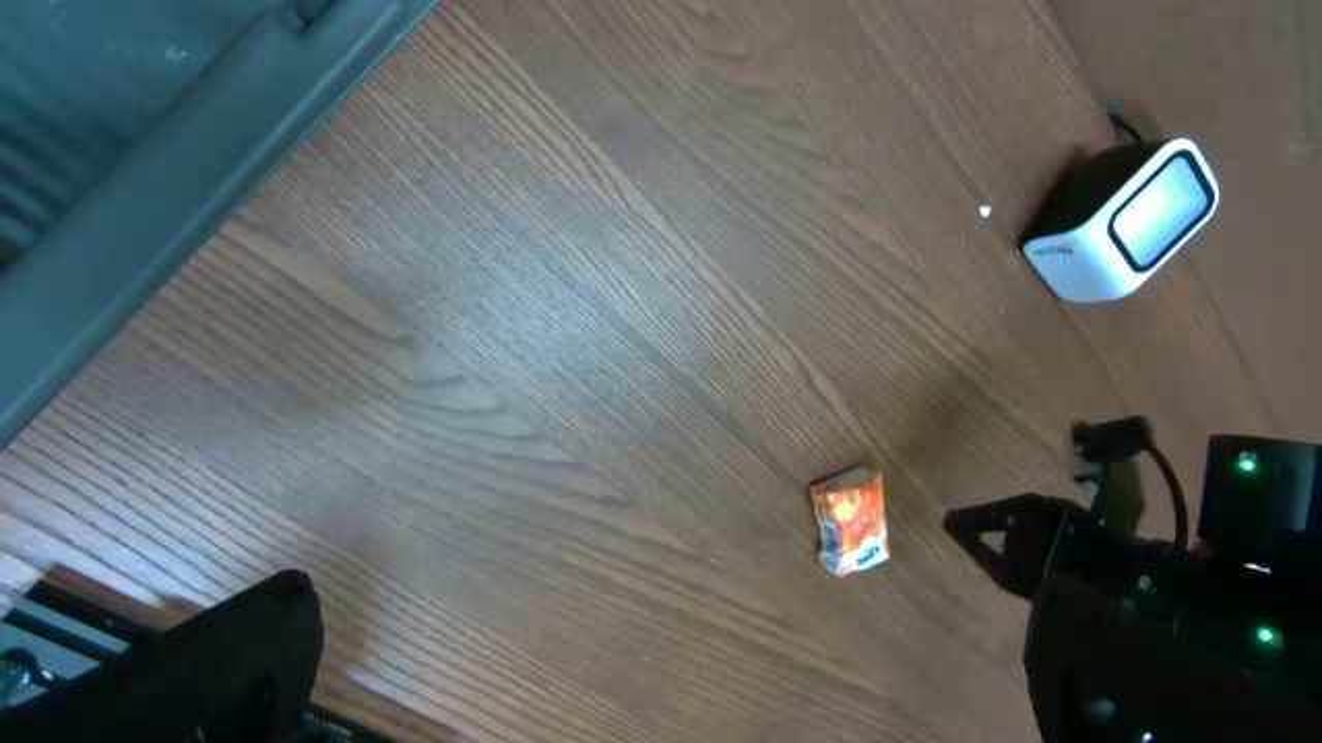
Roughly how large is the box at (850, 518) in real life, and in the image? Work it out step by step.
True size ≈ 8.1 cm
Edges: (844, 471), (858, 571)
Size in pixels = √((858 - 844)² + (571 - 471)²) = 101 px
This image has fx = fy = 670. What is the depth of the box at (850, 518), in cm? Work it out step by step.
Depth = focal length × true size / size in pixels = 670 × 8.1 / 101 = 53.7 cm
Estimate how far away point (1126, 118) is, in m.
0.60
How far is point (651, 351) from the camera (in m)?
0.45
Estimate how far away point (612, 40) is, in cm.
41.3
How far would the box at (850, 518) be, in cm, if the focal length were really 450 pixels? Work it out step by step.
Depth = focal length × true size / size in pixels = 450 × 8.1 / 101 = 36.1 cm
